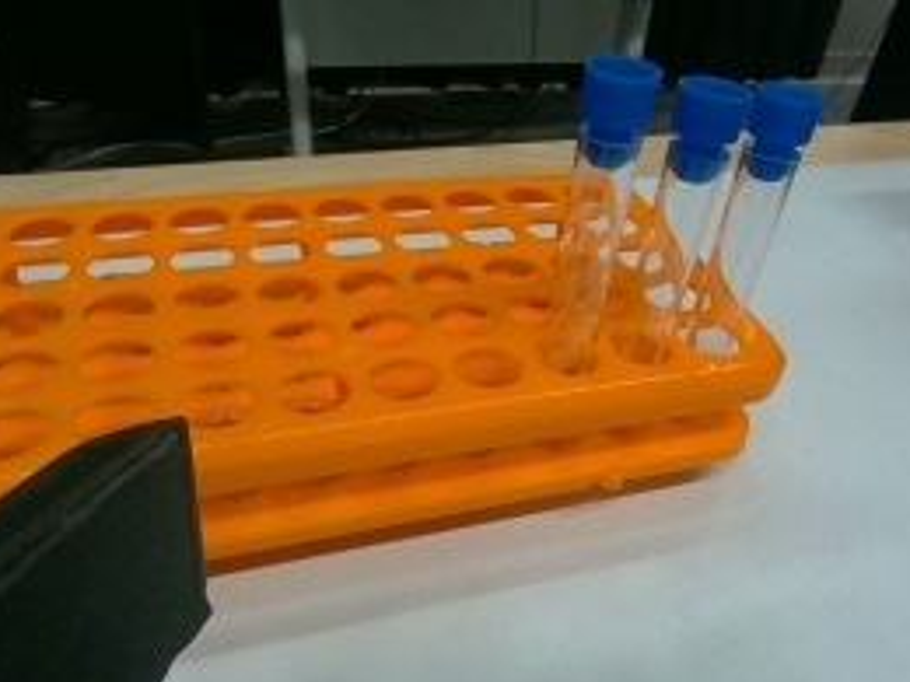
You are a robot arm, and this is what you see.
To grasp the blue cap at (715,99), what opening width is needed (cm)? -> 1.4
